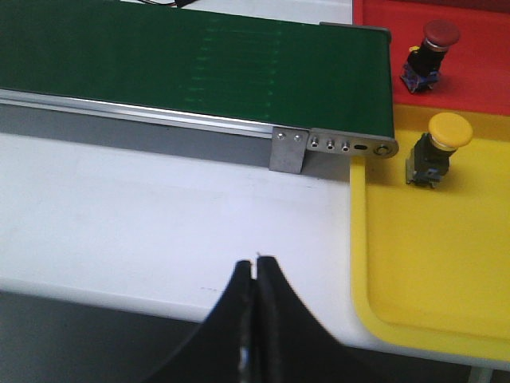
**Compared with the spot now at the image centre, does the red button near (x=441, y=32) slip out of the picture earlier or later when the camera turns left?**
earlier

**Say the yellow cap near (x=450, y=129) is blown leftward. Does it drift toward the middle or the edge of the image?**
the middle

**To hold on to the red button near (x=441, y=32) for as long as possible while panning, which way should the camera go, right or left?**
right

